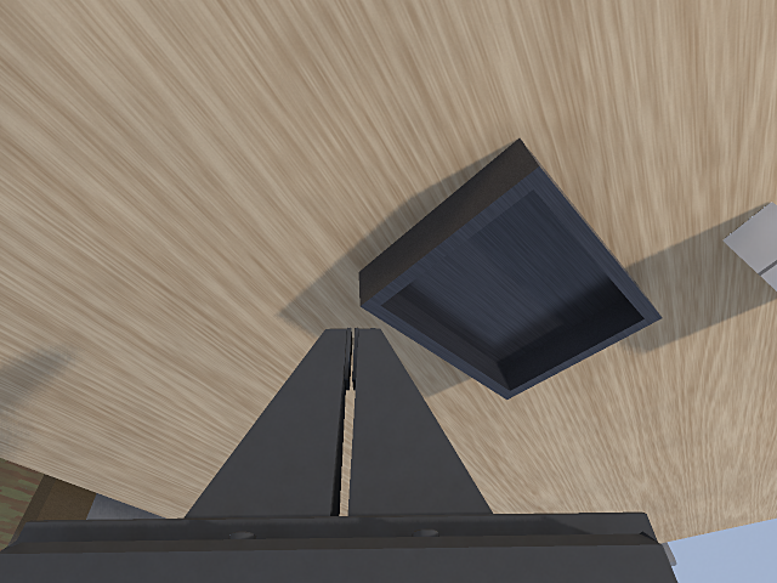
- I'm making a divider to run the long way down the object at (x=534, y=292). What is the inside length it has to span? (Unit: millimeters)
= 118
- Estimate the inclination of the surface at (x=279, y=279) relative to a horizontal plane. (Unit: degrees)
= 0
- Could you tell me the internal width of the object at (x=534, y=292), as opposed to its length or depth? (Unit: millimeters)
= 89
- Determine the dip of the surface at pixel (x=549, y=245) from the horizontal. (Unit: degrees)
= 0
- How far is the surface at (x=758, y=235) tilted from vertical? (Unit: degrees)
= 0
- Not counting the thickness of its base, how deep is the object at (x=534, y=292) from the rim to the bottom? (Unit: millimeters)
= 19
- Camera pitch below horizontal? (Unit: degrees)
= 47
